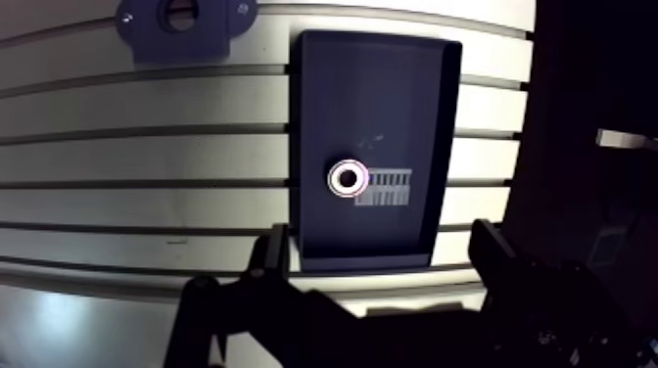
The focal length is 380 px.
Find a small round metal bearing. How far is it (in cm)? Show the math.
Pixel: (348, 176)
Edge pixels: (327, 178), (368, 178)
Apparent size = 368 - 327 = 41 px
Real size ~ 3.5 cm
Depth = focal length * real size / apparent size = 380 * 3.5 / 41 = 32.4 cm
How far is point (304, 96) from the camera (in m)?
0.272
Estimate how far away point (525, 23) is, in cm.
28.4
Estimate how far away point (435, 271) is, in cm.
38.7
